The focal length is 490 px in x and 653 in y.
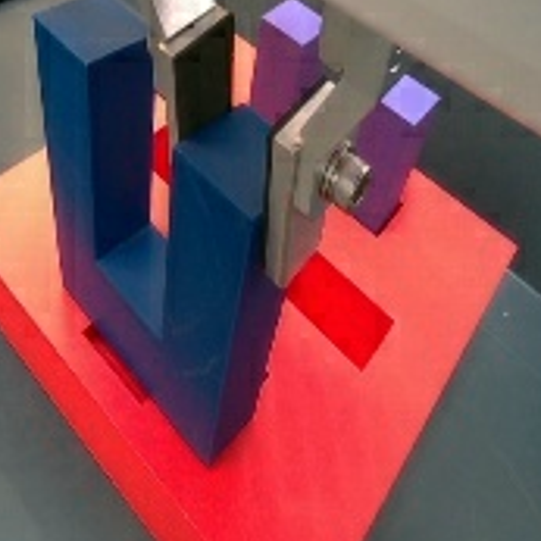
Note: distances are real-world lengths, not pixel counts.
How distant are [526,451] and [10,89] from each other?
41.5 cm

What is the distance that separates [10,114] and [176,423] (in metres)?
0.272

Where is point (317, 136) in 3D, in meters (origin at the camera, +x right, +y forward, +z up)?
(0.010, 0.111, 0.022)

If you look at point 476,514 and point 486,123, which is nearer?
point 476,514

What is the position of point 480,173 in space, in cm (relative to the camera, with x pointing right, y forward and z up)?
(15.2, 37.9, 5.3)

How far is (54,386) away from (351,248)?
0.169 metres

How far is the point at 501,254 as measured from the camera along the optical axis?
0.303 metres

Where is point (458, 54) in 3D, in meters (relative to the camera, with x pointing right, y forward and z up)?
(0.026, 0.072, 0.022)

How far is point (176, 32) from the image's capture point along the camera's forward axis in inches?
5.05

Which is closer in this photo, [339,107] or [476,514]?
[339,107]

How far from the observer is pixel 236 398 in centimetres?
17.7

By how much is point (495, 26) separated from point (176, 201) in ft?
0.307

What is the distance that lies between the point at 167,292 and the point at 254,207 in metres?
0.050

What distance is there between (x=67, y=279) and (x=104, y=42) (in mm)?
93

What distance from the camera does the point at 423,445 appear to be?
288 mm

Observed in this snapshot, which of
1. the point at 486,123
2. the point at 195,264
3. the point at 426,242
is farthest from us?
the point at 486,123

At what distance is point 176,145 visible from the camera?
0.137m

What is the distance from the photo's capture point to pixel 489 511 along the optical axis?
27.5cm

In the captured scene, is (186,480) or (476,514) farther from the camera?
(476,514)

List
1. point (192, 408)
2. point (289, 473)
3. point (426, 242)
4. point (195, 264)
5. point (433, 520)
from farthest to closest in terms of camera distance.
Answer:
point (426, 242)
point (433, 520)
point (289, 473)
point (192, 408)
point (195, 264)

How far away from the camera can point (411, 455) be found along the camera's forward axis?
28.3cm

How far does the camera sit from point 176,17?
0.418 feet

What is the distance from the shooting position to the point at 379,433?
22.2 cm
